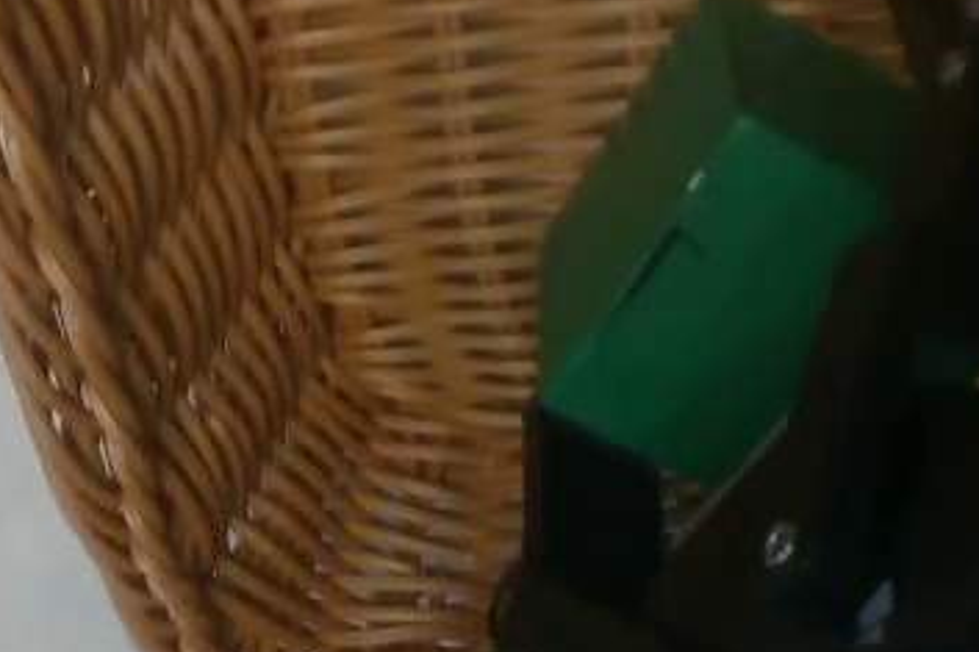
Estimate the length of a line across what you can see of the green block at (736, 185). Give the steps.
True size ~ 6.6 cm
Edge pixels: (608, 442), (812, 35)
Size in the image = sqrt((812 - 608)**2 + (442 - 35)**2) = 455 px
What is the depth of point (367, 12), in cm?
25.8
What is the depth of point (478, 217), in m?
0.276
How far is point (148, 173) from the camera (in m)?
0.244
